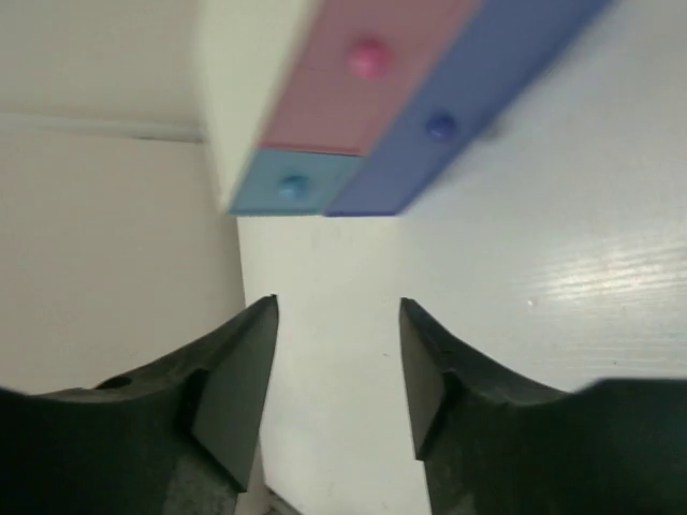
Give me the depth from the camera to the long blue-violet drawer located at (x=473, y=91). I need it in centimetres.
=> The long blue-violet drawer located at (x=473, y=91) sits about 26.2 cm away.
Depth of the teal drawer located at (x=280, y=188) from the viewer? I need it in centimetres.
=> The teal drawer located at (x=280, y=188) sits about 29.5 cm away.
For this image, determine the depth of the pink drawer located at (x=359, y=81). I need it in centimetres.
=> Somewhere near 22.8 cm.
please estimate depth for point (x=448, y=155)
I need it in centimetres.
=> Roughly 31.8 cm.
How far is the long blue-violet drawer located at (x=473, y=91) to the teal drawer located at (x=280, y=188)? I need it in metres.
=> Estimated: 0.142 m.
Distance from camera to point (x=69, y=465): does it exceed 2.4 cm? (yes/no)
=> yes
